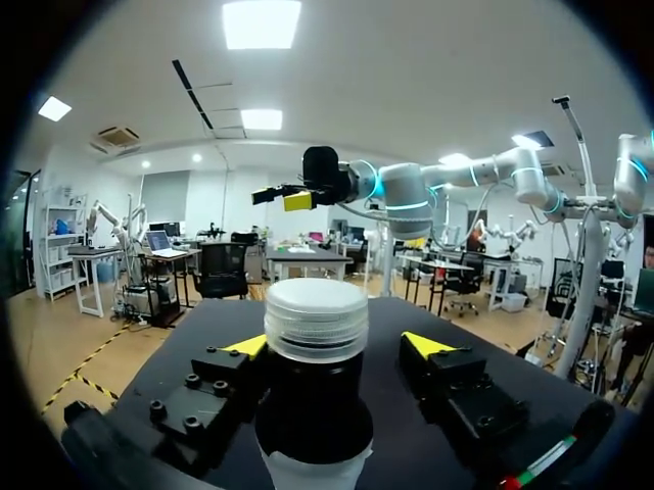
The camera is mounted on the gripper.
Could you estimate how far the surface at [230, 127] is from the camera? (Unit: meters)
2.156 m
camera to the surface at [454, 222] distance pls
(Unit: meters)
4.719 m
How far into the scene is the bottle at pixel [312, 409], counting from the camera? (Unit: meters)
0.071 m
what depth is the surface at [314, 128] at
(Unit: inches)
94.6 in
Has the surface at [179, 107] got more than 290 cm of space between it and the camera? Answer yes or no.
No
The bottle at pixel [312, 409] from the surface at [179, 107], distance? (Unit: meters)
2.695 m
